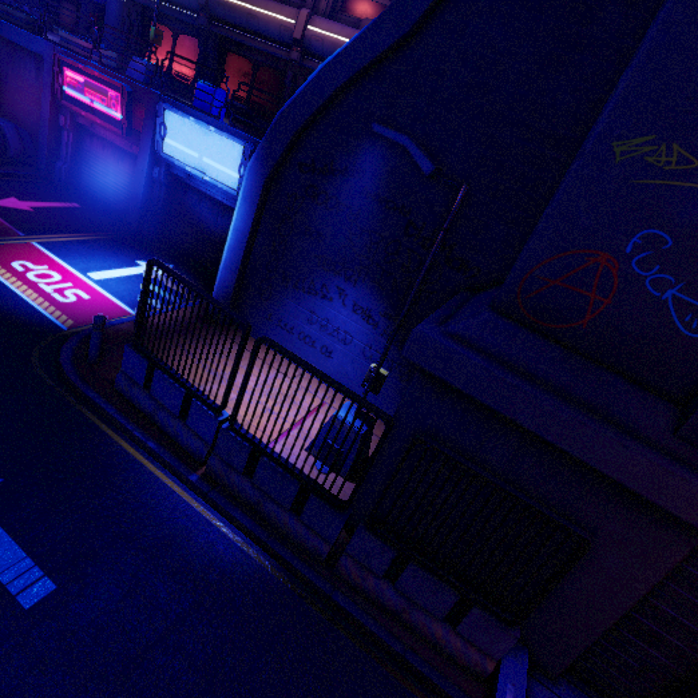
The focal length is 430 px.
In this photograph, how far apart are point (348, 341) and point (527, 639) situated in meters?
6.52

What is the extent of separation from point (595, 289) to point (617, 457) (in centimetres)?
204

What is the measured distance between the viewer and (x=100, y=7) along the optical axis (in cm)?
2931

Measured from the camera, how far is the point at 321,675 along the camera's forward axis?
5804mm

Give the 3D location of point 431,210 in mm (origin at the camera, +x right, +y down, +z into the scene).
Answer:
(1718, -2924, 8830)

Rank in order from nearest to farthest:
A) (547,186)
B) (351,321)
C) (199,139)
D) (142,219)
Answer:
(547,186)
(351,321)
(199,139)
(142,219)

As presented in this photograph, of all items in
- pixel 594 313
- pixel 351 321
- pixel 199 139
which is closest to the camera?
pixel 594 313

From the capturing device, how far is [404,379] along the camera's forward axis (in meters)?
10.2

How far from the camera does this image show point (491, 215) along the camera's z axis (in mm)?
8367

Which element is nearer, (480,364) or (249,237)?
(480,364)

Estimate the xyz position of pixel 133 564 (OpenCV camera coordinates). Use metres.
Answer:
(-2.97, 2.94, 6.01)

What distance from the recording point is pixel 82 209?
1538 centimetres

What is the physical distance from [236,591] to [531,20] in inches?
408

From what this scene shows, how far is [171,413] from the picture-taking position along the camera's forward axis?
7776mm

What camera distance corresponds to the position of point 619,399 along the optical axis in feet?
17.9

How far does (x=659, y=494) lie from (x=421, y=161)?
549 cm

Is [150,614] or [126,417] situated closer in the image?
[150,614]

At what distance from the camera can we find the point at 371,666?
6.14m

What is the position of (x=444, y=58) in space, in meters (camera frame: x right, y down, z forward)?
(1.83, -5.60, 7.91)

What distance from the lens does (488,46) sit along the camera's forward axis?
7.56 m

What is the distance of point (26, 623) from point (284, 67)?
19294 millimetres

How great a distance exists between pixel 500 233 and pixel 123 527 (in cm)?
824
